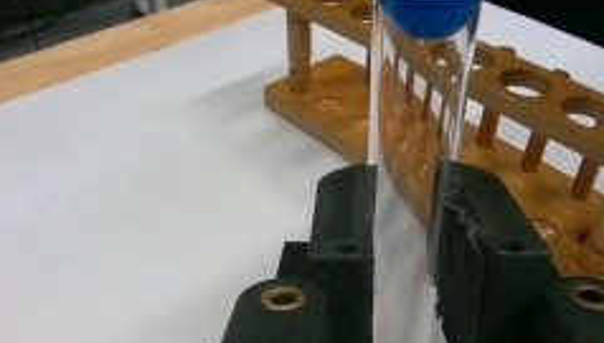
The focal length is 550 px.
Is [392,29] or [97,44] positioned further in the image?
[97,44]

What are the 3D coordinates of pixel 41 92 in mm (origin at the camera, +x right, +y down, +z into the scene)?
(-174, -53, 390)

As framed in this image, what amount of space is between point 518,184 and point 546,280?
23.0 cm

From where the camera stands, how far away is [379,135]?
78 millimetres

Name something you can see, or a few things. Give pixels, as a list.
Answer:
- clear test tube [412, 204]
- wooden rack [526, 130]

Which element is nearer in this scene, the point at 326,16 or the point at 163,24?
the point at 326,16

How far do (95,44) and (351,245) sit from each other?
0.46 meters

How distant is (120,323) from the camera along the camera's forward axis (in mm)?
246

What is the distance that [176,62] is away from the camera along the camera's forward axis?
0.42 meters

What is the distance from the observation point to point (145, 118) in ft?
1.20

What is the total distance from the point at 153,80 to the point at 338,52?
0.14m

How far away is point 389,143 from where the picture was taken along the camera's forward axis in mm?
77

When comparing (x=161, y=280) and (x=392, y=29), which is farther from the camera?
(x=161, y=280)

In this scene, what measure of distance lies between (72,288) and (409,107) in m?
0.23

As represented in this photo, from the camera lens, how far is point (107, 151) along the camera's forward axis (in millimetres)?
340

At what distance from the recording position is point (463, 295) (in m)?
0.08

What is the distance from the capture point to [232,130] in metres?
0.35

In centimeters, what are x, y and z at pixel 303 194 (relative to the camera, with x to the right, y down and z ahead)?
(0.2, 1.3, 30.6)
